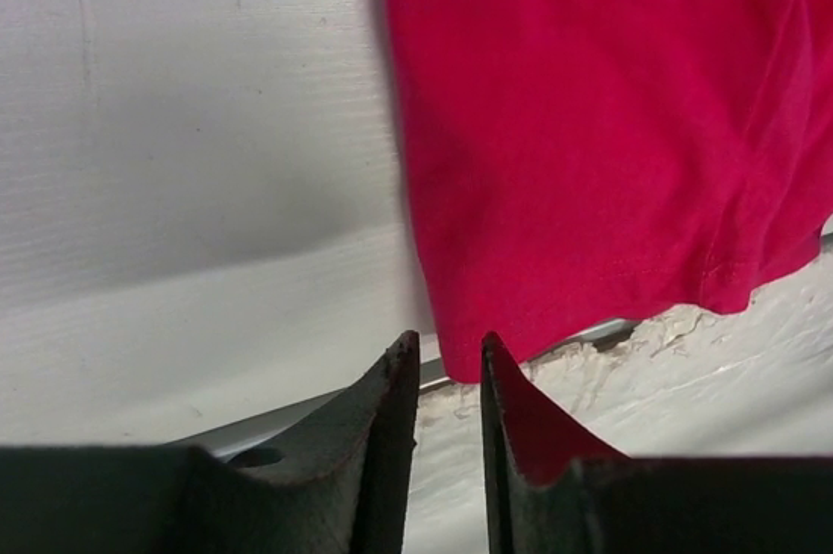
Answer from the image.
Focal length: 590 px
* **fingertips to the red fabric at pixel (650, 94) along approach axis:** 5.8cm
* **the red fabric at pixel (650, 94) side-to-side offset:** Right: 5.5cm
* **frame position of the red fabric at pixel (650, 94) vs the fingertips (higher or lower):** Higher
